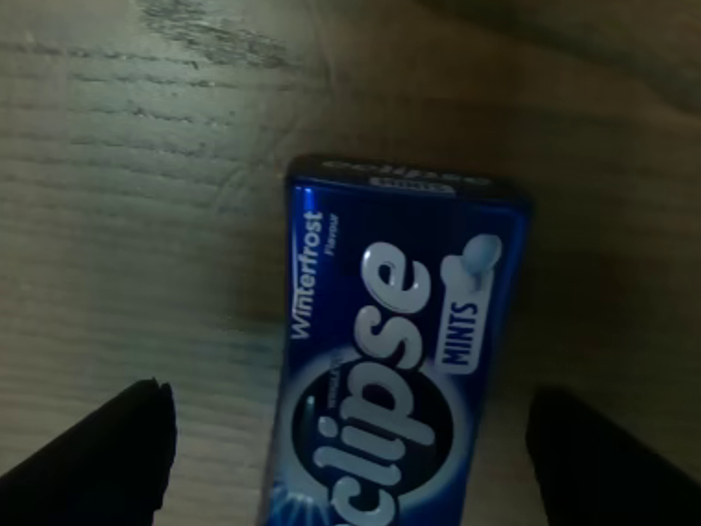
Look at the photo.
> Distance, please: fingertips to the blue mint box near column 391, row 362. (in centimetres) Return JSON.
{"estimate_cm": 0.8}
